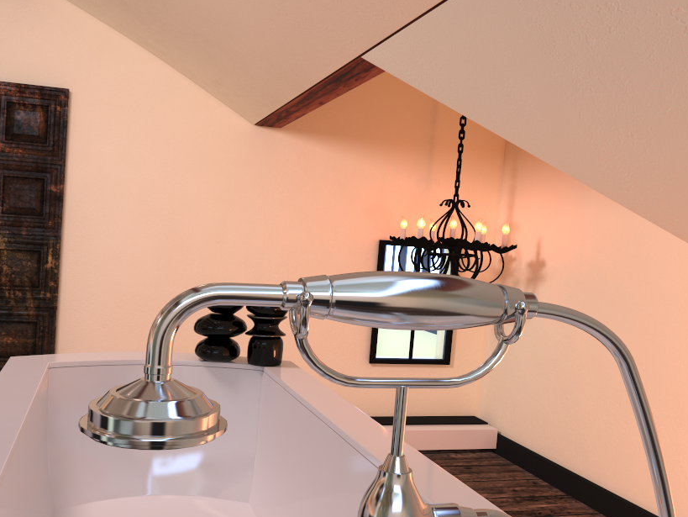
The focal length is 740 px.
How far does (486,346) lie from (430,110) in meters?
1.28

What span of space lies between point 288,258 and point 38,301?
3.83 ft

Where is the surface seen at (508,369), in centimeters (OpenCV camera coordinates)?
(83, 56, 379)

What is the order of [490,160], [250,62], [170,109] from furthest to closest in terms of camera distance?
1. [490,160]
2. [170,109]
3. [250,62]

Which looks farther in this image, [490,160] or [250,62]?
[490,160]

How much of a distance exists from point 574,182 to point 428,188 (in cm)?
76

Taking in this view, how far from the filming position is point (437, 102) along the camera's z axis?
12.7 feet

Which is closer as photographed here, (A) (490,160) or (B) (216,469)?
(B) (216,469)

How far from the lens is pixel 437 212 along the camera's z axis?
3883mm

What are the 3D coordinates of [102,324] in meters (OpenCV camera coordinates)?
(-1.12, 0.31, 3.38)

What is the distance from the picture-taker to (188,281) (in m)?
3.50

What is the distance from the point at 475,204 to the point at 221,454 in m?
2.27

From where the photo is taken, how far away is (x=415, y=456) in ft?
4.36

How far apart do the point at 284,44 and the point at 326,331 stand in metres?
1.70

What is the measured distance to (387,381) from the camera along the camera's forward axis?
1.32 ft

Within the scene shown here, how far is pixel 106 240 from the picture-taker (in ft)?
11.1

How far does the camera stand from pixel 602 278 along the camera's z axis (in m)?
3.15

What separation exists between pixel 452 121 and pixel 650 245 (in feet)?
4.41

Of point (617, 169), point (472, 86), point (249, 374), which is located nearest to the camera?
point (617, 169)

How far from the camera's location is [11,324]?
3208 mm

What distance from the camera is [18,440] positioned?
130 centimetres

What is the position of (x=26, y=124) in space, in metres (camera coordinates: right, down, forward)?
(-1.37, -0.58, 3.19)
